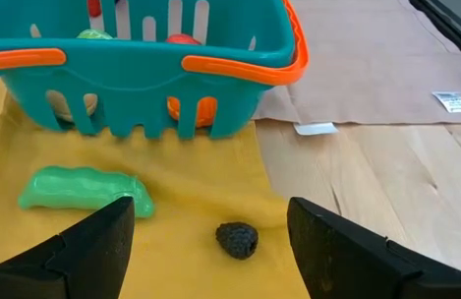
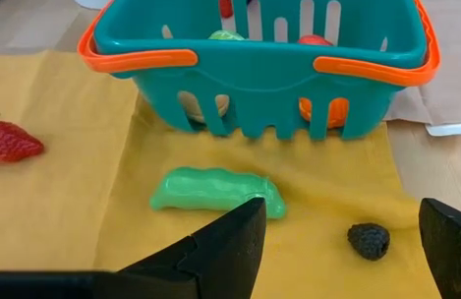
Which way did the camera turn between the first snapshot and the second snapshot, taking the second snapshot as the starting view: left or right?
Right
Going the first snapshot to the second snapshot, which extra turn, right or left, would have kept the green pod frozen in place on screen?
Right
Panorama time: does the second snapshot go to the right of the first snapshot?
No
